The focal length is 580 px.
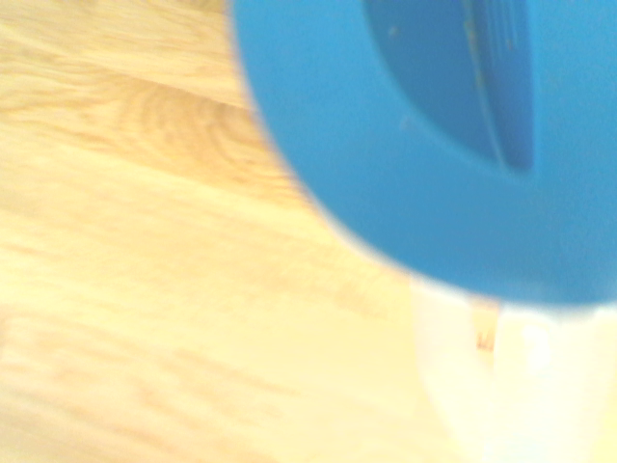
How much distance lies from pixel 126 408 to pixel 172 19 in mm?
237

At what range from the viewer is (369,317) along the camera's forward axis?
1.161 feet

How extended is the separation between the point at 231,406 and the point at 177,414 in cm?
3.3

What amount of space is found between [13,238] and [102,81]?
0.110m

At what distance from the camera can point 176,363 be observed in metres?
0.357

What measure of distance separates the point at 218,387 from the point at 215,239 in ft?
0.294

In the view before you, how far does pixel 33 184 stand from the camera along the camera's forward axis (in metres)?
0.359

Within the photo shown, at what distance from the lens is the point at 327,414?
355 mm

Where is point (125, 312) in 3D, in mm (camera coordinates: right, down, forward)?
(-112, 52, 358)

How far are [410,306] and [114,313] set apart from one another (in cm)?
18.0

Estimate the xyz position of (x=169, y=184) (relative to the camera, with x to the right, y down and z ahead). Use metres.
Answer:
(-0.086, -0.025, 0.357)

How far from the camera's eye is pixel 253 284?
0.356 m

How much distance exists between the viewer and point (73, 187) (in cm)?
35.9

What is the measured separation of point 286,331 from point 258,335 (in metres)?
0.017

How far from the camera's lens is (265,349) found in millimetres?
356

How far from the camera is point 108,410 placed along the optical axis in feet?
1.170

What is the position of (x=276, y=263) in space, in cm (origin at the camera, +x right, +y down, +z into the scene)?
(-2.1, 2.3, 35.5)

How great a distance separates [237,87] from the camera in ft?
1.165
